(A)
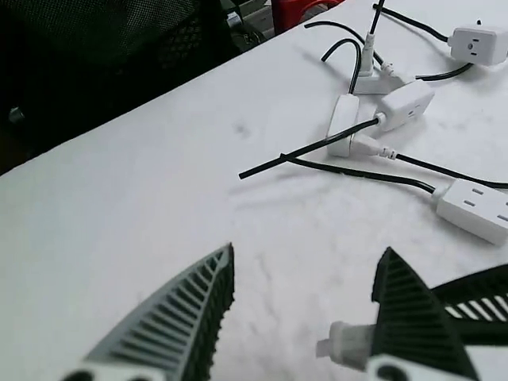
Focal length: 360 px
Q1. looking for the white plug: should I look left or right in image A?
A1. Right

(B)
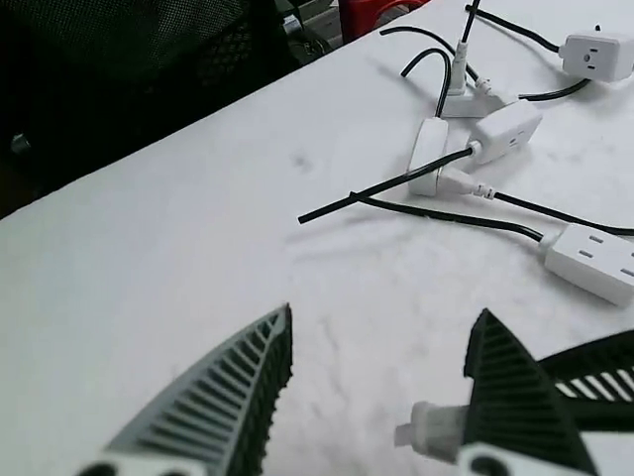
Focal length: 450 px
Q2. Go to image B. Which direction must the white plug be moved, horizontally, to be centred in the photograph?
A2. Left

